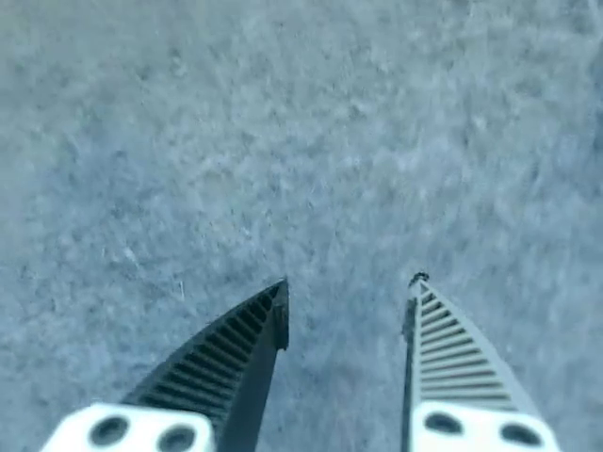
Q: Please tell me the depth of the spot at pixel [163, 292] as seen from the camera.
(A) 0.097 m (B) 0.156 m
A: B
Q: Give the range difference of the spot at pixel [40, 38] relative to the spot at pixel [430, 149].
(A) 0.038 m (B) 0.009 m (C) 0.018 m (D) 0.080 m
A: A
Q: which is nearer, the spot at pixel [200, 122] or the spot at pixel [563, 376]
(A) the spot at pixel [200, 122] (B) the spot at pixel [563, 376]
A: B
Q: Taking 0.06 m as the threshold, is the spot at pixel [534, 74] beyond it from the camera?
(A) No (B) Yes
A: B
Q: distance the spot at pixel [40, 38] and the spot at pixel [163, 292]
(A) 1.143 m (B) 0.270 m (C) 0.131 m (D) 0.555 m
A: C
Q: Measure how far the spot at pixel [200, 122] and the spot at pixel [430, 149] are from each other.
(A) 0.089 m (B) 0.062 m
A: A
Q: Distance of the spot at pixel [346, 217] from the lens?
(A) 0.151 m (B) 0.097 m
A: A
